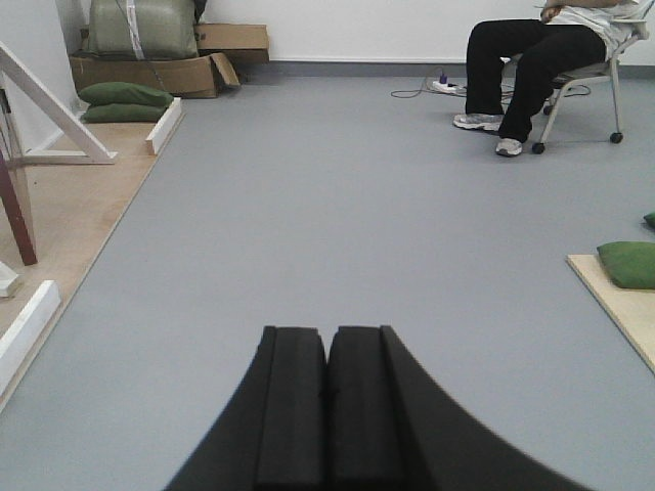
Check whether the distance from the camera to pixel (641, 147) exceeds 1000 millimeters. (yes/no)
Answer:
Yes.
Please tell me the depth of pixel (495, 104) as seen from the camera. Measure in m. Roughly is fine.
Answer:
2.80 meters.
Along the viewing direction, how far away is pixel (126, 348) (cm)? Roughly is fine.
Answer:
136 centimeters.
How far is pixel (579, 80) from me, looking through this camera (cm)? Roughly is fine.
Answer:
250 centimeters.
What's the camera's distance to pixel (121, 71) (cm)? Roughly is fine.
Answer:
313 centimeters.
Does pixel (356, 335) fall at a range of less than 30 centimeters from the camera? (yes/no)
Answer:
Yes.
